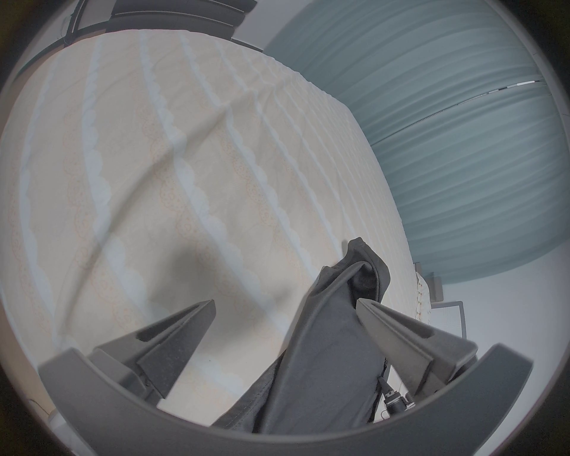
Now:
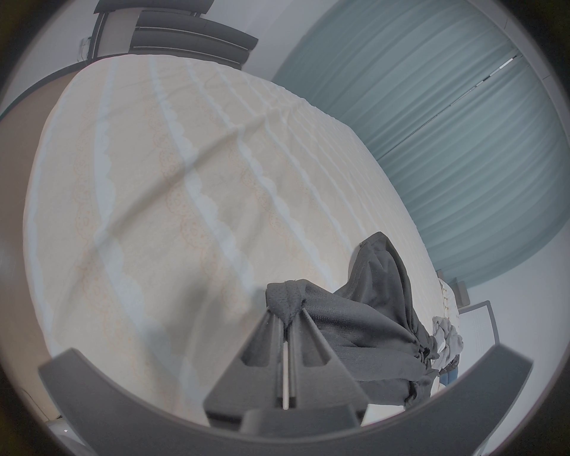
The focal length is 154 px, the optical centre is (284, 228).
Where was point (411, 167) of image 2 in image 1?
[407, 159]
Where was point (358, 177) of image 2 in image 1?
[348, 177]
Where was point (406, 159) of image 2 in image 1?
[403, 150]
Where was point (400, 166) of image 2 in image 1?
[395, 154]
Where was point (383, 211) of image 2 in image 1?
[369, 216]
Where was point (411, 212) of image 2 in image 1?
[400, 203]
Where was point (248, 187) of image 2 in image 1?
[185, 242]
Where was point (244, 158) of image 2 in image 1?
[184, 191]
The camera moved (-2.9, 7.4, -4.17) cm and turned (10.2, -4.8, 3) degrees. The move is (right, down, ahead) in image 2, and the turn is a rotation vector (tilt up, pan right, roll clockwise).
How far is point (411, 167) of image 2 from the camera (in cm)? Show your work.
In image 1: (407, 159)
Lens distortion: too large to triangulate
Depth ~ 103.4 cm
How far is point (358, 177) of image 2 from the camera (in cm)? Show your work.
In image 1: (348, 177)
Lens distortion: too large to triangulate
Depth ~ 40.5 cm
